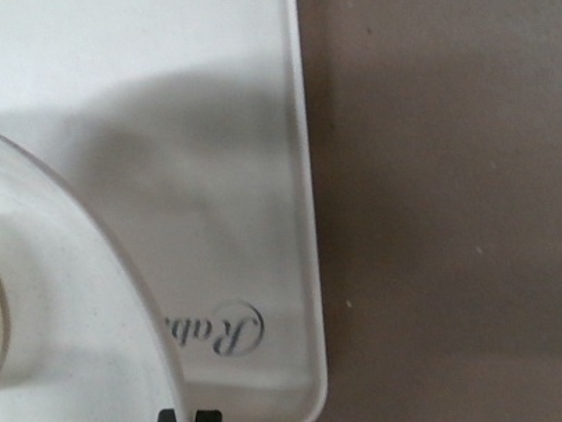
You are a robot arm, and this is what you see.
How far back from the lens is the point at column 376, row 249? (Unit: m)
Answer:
~0.219 m.
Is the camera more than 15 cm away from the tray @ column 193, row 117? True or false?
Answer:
True.
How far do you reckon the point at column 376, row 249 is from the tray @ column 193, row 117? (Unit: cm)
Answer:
~9.2 cm.
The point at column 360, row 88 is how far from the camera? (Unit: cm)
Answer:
~20.7 cm.
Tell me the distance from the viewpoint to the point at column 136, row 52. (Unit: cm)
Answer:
~22.3 cm.
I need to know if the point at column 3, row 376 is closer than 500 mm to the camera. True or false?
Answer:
True.
